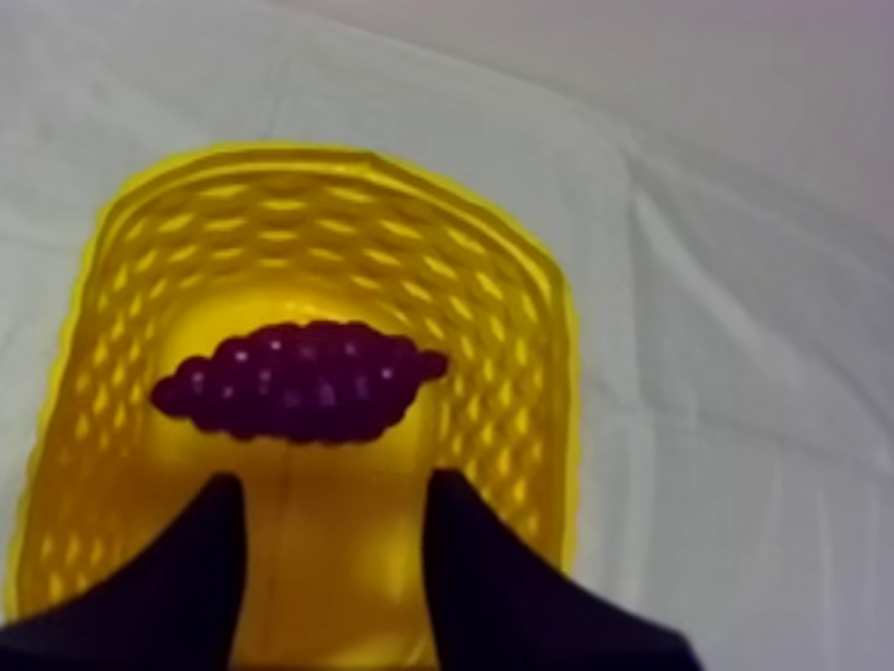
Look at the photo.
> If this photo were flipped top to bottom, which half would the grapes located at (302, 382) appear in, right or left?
left
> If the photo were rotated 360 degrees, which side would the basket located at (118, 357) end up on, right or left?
left
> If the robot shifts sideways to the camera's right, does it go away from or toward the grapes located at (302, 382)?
away from
